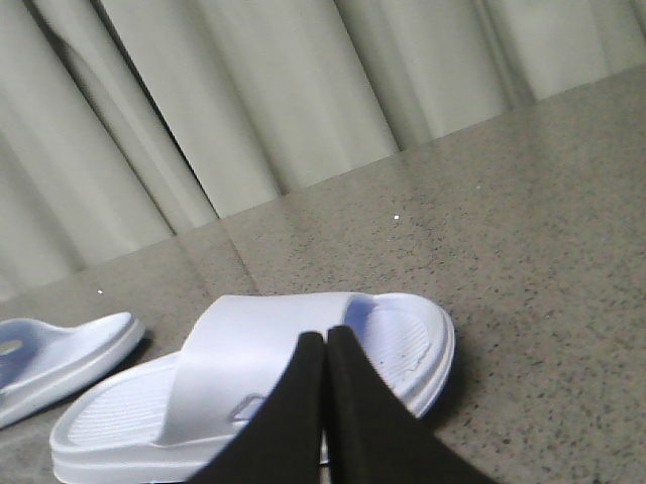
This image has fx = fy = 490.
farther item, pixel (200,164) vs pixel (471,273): Pixel (200,164)
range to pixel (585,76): 55.1 cm
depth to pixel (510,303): 26.6 cm
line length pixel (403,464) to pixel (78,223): 76.5 cm
